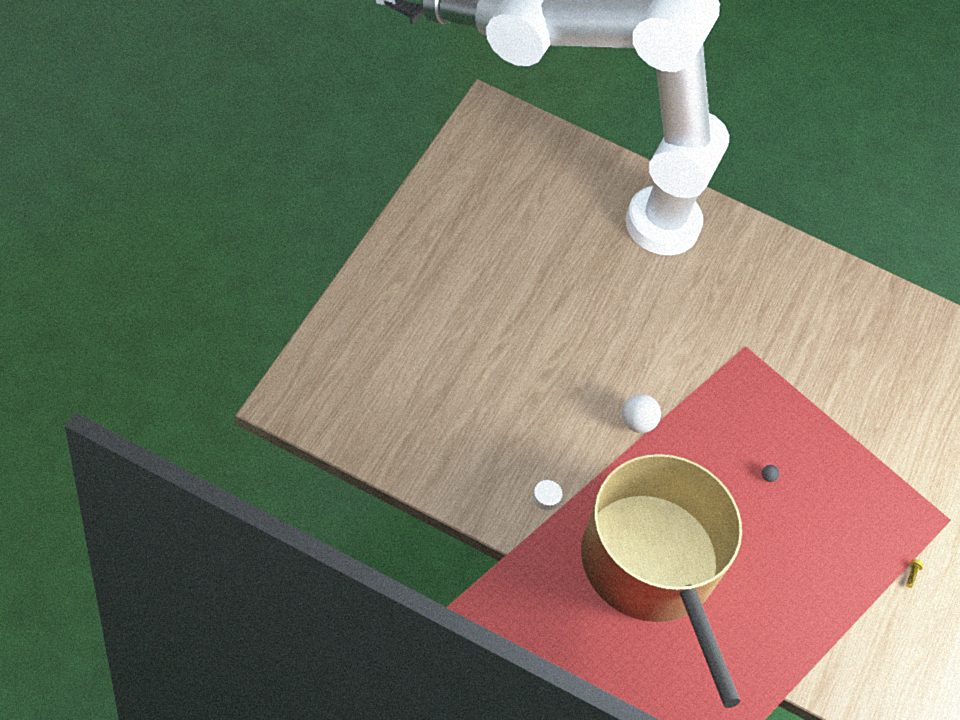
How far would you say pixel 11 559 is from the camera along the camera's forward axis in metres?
2.768

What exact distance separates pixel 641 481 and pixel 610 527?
0.078 meters

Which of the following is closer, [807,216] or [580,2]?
[580,2]

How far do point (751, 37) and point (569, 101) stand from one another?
53.1cm

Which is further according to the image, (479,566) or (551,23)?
(479,566)

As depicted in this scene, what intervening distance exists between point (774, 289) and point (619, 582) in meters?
0.635

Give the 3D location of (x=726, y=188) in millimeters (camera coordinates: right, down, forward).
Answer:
(558, -388, 3475)

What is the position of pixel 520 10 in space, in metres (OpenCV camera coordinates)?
(0.057, -0.494, 2.168)

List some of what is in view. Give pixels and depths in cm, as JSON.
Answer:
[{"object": "cap", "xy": [547, 495], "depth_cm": 215.6}, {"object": "ball", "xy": [641, 413], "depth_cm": 220.6}]

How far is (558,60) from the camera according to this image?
3.621m

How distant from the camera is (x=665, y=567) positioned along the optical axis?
6.995 feet

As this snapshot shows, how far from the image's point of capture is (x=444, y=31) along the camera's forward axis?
11.884ft

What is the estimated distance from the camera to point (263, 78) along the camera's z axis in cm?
346.8

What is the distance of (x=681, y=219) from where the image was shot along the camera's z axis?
94.64 inches

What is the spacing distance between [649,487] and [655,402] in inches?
5.16

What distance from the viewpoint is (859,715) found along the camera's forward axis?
2057 mm

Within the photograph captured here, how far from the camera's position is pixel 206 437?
2955 mm

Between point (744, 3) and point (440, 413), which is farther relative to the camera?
point (744, 3)
